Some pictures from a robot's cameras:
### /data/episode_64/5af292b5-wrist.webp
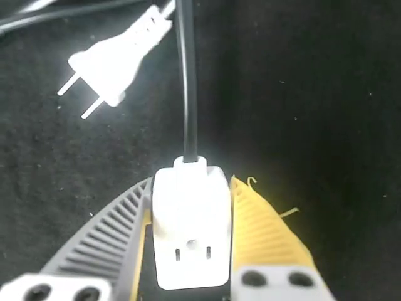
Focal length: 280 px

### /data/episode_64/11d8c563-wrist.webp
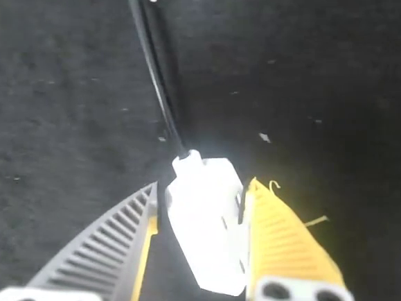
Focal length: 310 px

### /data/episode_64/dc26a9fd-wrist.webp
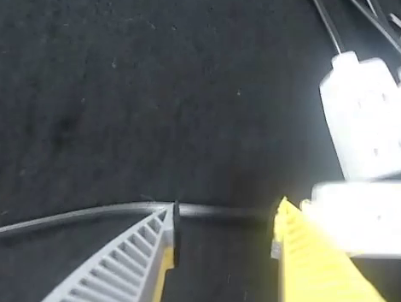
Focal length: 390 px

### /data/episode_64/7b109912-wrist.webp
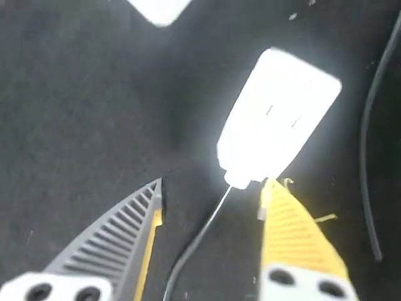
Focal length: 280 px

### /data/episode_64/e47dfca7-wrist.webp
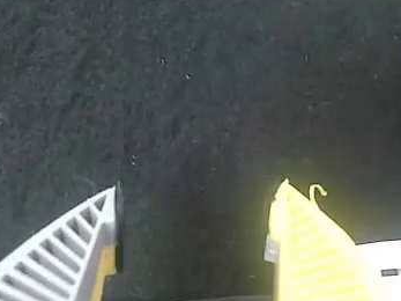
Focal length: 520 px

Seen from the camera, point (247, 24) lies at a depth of 0.19 metres.
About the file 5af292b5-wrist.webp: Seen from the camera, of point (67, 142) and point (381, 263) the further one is point (381, 263).
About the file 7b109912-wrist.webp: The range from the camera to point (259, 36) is 0.12 metres.
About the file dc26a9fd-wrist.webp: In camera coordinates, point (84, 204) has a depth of 0.17 metres.
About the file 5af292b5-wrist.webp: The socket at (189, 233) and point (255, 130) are 0.06 metres apart.
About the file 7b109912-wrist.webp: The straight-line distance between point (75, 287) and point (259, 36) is 0.11 metres.
